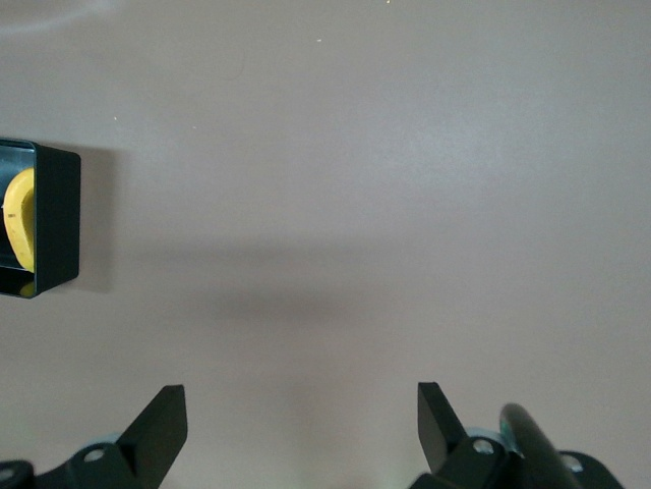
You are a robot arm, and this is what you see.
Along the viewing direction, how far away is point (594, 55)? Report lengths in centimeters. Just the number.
55.0
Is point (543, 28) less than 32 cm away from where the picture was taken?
No.
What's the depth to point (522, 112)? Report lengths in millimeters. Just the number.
573
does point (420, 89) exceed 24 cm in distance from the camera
Yes.
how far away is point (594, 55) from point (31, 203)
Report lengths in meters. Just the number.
0.886
